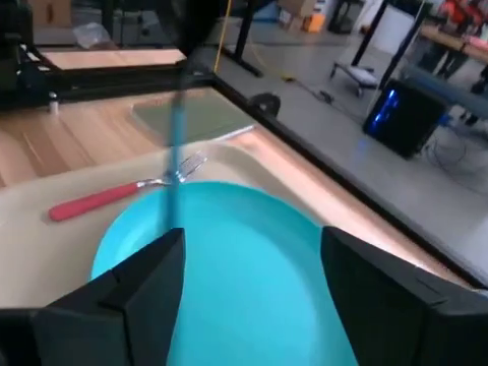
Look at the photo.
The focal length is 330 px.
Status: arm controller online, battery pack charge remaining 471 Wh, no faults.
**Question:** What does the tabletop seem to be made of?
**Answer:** It seems to be made of light-coloured wood.

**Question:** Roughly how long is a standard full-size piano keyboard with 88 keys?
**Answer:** It is a little over 1.2 metres long, or about 4 feet.

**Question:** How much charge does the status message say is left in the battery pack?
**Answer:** 471 Wh

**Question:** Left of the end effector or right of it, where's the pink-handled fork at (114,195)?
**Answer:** Left

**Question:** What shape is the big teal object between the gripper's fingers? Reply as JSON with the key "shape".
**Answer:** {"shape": "round"}

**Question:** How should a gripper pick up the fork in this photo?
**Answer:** Grip it around the middle of its handle and keep clear of the prongs.

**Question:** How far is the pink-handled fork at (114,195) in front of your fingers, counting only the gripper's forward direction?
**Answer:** 24.4 cm

